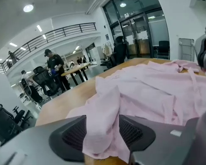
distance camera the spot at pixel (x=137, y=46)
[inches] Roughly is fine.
Roughly 128 inches.

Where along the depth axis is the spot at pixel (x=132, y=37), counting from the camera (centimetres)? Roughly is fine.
Maybe 310 centimetres.

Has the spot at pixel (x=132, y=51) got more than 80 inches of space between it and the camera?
Yes.

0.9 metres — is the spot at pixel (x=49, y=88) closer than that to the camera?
No.

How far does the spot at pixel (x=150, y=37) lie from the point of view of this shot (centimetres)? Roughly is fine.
Approximately 236 centimetres.

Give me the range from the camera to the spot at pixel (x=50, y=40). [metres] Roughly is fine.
Somewhere near 3.01 metres.

